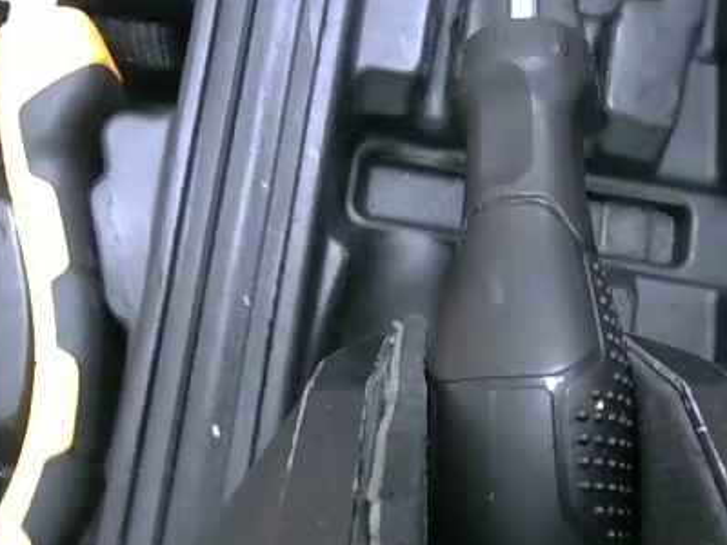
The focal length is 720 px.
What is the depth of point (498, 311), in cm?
8.3
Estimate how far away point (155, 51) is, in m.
0.123
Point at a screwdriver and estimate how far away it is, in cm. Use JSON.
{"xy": [517, 240], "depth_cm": 8.7}
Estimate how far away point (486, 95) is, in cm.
10.1
